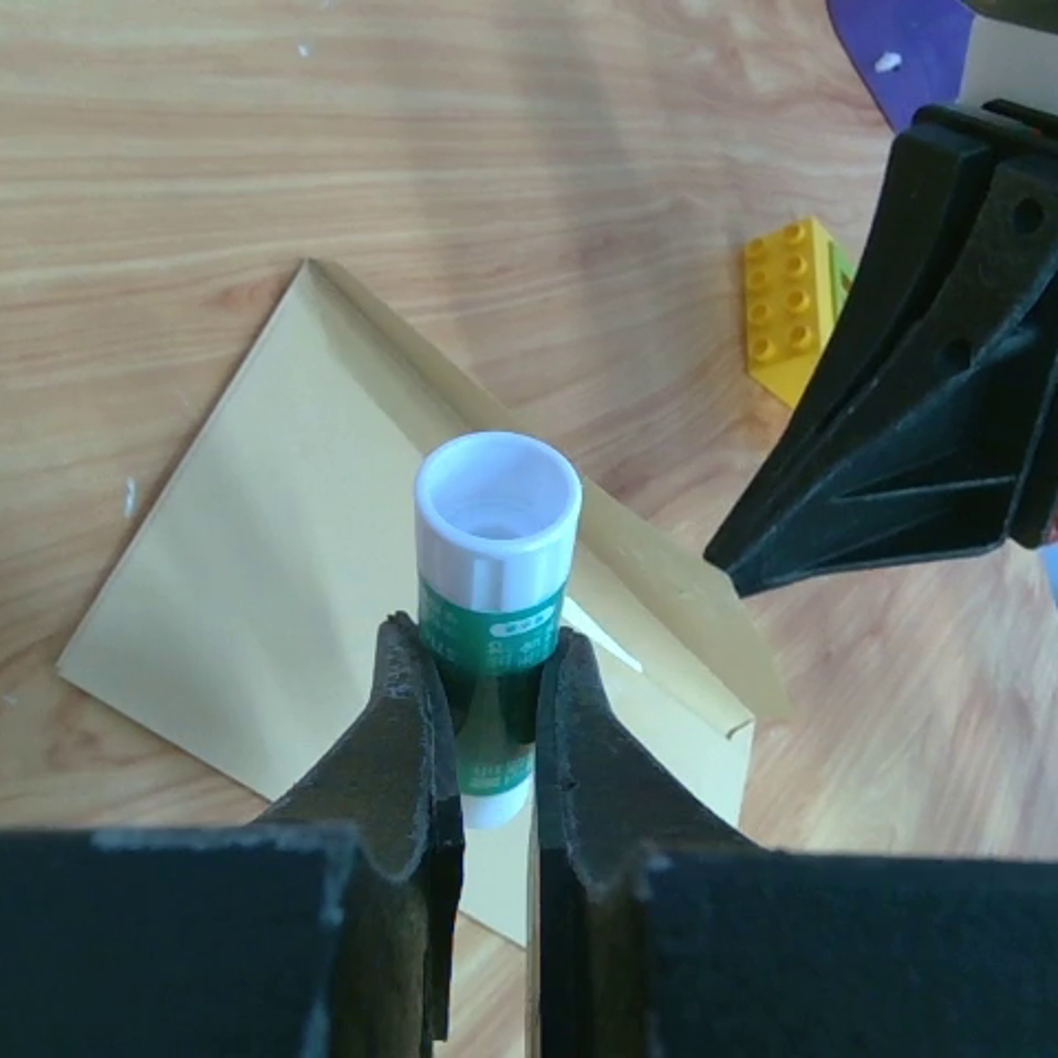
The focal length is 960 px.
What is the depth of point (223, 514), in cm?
19.4
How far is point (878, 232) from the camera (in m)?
0.23
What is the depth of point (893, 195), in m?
0.23
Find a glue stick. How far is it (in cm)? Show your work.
Pixel: (497, 486)
Endpoints: (422, 630), (556, 630)
Span in the image = 556 - 422 = 134 px
Actual span ≈ 1.7 cm
Distance from the camera = focal length × actual span / span in the image = 960 × 1.7 / 134 = 12.2 cm
